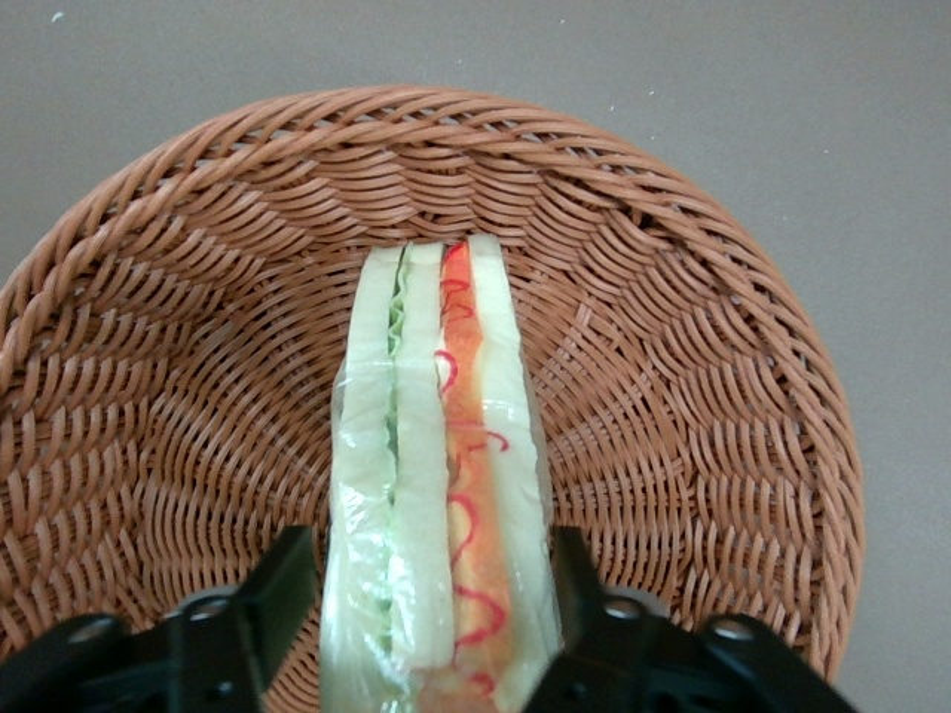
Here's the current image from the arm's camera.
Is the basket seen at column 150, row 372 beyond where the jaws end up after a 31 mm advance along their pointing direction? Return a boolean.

true

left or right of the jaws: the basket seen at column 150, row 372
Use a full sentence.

Relative to my fingers, the basket seen at column 150, row 372 is on my left.

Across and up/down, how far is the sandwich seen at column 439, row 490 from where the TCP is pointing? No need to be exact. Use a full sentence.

For a straight-on approach to the sandwich seen at column 439, row 490, shift the end effector 2 mm right and 25 mm up.

